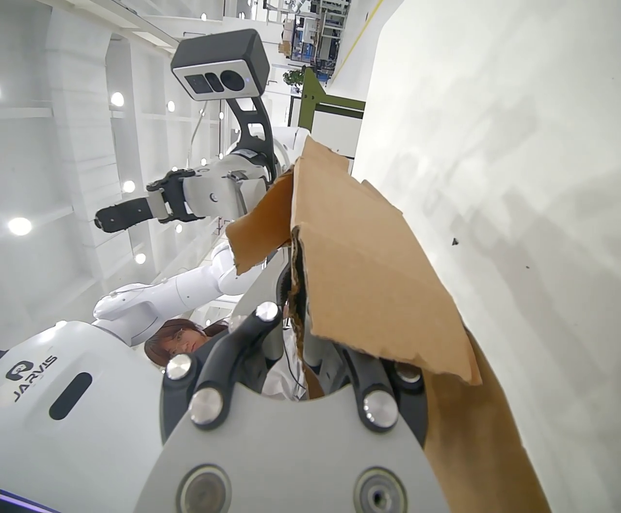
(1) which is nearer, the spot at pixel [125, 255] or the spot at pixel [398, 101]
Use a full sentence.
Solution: Between the spot at pixel [125, 255] and the spot at pixel [398, 101], the one more in the foreground is the spot at pixel [398, 101].
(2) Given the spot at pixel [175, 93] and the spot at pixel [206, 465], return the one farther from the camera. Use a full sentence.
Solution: In this photo, of the spot at pixel [175, 93] and the spot at pixel [206, 465], the more distant one is the spot at pixel [175, 93].
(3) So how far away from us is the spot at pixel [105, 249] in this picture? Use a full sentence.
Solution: From the lens, the spot at pixel [105, 249] is about 3.99 meters away.
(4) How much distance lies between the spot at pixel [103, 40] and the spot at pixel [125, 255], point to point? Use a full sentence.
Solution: The direct distance between the spot at pixel [103, 40] and the spot at pixel [125, 255] works out to 3.67 meters.
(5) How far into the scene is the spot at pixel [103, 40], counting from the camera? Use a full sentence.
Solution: In camera coordinates, the spot at pixel [103, 40] has a depth of 3.35 meters.
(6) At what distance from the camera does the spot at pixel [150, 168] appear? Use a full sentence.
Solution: The estimated depth of the spot at pixel [150, 168] from the camera is 4.65 meters.
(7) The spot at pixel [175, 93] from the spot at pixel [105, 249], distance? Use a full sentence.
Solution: The spot at pixel [105, 249] lies at a distance from the spot at pixel [175, 93] of about 3.62 meters.
